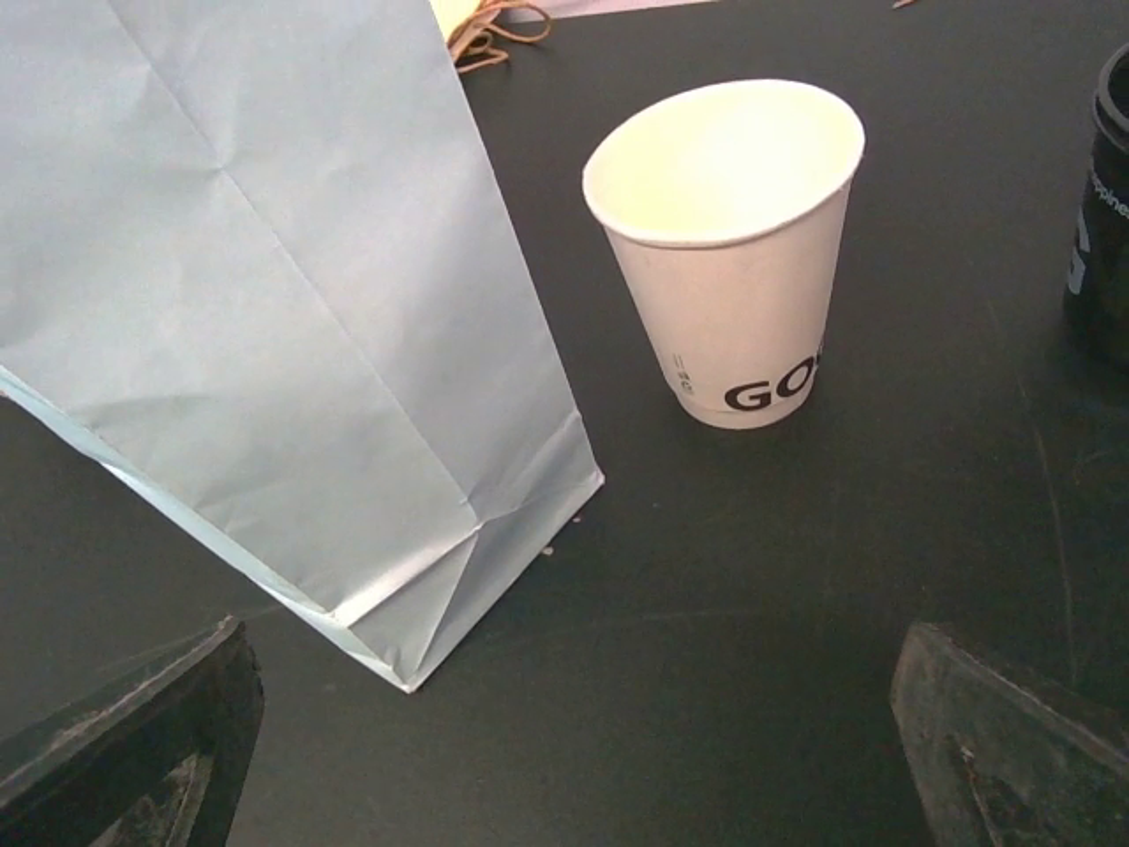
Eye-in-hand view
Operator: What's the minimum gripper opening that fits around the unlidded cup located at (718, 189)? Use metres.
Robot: 0.08
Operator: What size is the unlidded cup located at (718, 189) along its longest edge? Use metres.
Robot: 0.12
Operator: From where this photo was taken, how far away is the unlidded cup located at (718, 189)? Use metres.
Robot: 0.26
